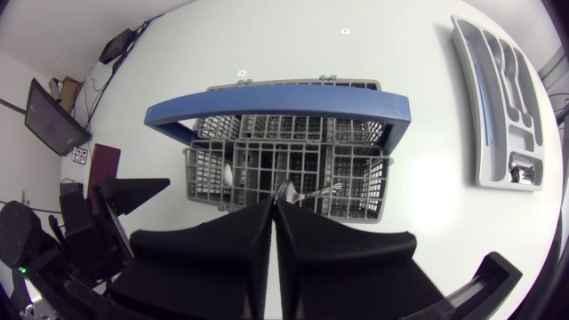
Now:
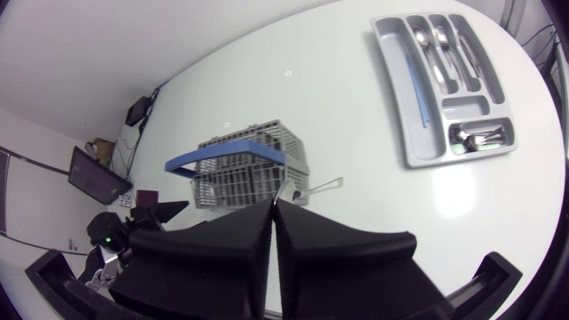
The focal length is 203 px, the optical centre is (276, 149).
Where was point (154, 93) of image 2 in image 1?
[142, 27]
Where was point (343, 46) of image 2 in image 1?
[415, 28]
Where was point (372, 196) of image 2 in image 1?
[437, 211]
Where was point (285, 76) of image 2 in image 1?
[342, 34]
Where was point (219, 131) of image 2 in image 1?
[231, 79]
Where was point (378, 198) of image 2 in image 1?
[442, 214]
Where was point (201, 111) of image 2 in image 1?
[204, 51]
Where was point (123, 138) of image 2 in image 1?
[92, 77]
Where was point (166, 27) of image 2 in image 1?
out of view
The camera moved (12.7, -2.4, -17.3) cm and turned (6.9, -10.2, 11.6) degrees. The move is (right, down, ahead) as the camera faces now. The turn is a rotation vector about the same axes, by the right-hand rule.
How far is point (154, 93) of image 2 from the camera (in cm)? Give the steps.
Same point in image 1: (142, 27)
Lens distortion: too large to triangulate
Depth: about 94.1 cm
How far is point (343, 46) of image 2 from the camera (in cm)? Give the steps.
Same point in image 1: (415, 28)
Lens distortion: too large to triangulate
Depth: about 46.1 cm
